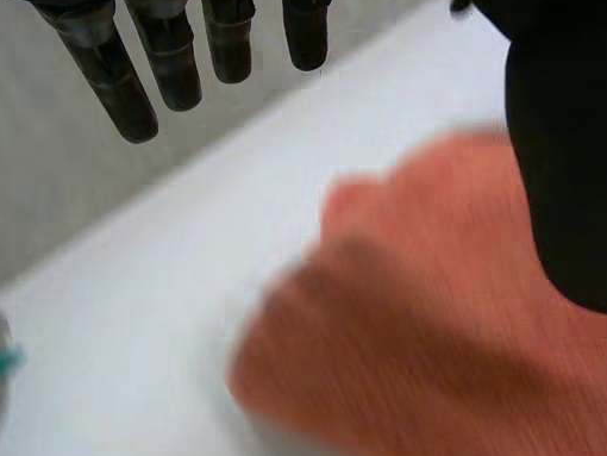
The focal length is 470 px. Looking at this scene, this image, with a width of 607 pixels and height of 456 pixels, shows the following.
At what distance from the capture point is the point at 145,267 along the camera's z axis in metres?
0.46

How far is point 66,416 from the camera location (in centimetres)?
31.4

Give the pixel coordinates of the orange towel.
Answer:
[511, 361]

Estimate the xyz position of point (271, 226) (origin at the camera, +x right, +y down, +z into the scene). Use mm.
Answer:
(-26, -1, 401)

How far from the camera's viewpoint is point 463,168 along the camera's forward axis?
0.889ft

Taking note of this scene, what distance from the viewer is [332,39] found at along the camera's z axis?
77.8cm

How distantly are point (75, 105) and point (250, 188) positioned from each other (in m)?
0.28

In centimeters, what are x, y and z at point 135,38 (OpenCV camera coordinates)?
(-21.8, -24.6, 62.2)

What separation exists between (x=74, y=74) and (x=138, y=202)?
177 mm

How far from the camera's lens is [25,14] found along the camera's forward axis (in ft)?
1.84

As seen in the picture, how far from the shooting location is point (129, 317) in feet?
1.27

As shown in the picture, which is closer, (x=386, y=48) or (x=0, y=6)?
(x=0, y=6)

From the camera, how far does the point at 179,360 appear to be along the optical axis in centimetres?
30.9

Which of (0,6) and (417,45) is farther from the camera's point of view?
(417,45)

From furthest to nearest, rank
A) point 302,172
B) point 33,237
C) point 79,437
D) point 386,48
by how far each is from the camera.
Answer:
point 386,48
point 33,237
point 302,172
point 79,437

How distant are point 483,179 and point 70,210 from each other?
552mm

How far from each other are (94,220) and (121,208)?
0.04 meters

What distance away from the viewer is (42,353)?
1.332 ft
